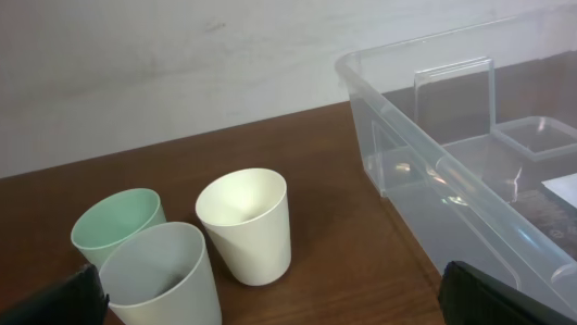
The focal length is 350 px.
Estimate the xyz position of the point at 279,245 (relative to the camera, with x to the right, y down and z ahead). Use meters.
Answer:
(-0.008, 0.069, 0.297)

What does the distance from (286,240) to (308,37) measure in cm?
38.2

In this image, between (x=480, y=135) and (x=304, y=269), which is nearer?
(x=304, y=269)

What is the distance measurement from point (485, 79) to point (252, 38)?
13.35 inches

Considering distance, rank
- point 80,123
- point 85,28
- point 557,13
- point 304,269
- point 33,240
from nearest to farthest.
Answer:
point 304,269
point 557,13
point 33,240
point 85,28
point 80,123

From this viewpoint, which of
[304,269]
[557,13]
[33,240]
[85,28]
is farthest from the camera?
[85,28]

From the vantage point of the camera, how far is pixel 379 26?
0.580 m

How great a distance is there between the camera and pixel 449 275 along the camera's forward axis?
0.308 feet

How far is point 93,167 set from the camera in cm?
58.7

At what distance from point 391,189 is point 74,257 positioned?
36.2 centimetres

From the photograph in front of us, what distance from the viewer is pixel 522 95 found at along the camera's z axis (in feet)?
1.417

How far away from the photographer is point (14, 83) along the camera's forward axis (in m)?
0.546

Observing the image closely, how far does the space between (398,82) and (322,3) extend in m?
0.232

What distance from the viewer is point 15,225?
476 millimetres

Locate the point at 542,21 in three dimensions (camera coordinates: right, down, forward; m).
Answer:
(0.277, -0.154, 0.388)

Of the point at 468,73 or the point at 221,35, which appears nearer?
the point at 468,73

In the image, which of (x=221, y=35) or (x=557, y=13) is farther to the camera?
(x=221, y=35)

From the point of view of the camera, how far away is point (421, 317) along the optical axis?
0.265m

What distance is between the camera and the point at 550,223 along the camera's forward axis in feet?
1.029

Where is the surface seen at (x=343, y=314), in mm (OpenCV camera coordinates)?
(43, 119, 278)

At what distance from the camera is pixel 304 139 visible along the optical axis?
0.535 meters

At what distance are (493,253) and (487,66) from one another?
0.286m

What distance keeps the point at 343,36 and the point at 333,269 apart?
0.403 meters
